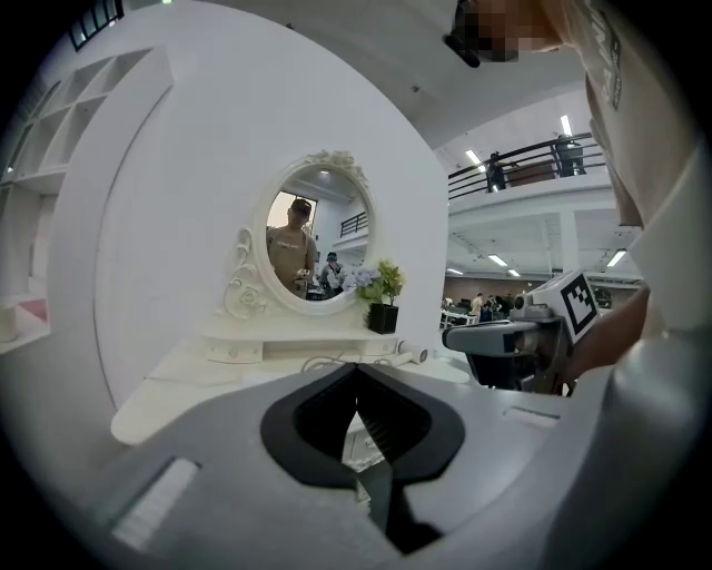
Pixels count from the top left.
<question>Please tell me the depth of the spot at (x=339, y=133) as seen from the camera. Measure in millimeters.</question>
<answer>660 millimeters.</answer>
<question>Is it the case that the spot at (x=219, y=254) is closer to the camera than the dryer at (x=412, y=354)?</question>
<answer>Yes.</answer>
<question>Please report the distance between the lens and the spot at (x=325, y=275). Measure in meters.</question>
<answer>0.714 meters.</answer>
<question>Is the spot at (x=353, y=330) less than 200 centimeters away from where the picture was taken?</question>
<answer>Yes.</answer>
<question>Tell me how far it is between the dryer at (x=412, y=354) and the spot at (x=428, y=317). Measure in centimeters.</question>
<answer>51.5 centimeters.</answer>
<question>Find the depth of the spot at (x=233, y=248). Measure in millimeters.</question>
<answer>498 millimeters.</answer>
